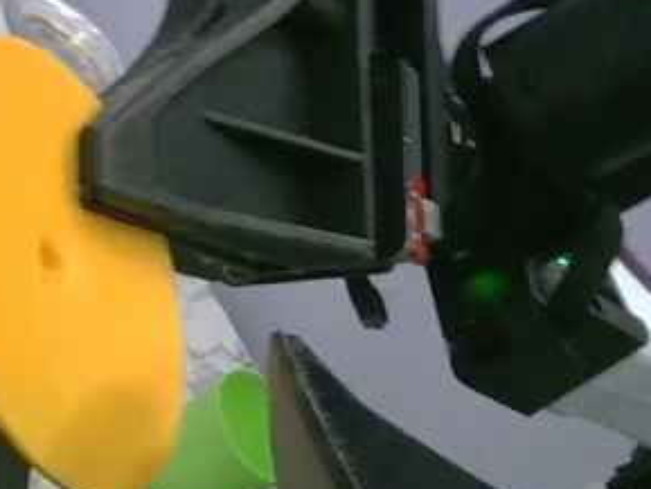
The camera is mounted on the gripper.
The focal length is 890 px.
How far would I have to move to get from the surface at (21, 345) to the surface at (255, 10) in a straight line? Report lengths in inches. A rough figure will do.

About 4 inches.

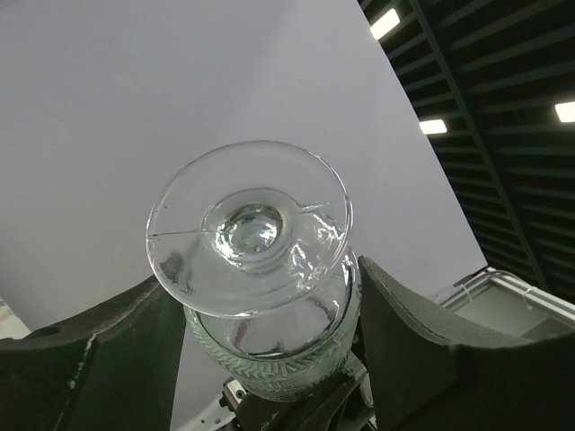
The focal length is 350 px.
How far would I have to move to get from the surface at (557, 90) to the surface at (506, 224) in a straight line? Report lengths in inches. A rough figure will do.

About 49 inches.

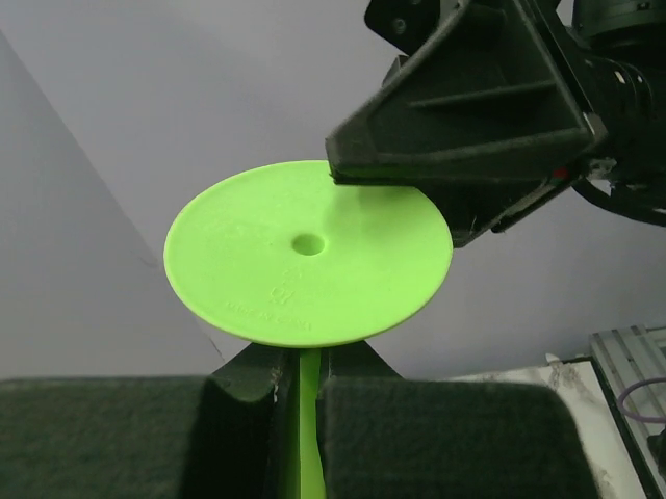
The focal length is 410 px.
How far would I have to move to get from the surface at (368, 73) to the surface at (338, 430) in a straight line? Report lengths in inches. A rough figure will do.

About 23 inches.

